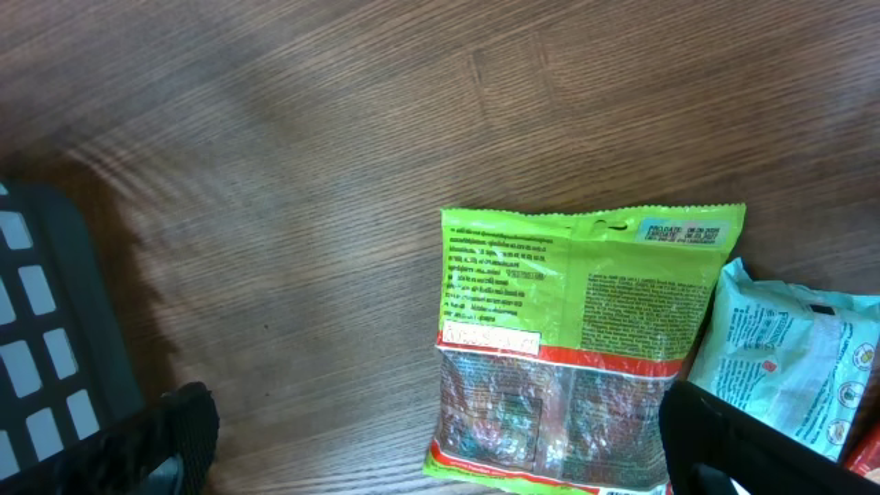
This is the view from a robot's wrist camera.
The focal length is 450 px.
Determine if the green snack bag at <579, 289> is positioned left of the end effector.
No.
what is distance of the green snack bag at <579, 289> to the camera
That's 22.0 cm.
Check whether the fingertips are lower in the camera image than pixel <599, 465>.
No.
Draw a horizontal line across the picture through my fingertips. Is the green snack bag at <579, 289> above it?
Yes.
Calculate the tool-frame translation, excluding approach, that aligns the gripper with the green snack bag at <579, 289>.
It's 6.8 cm right and 4.2 cm down in the gripper's frame.
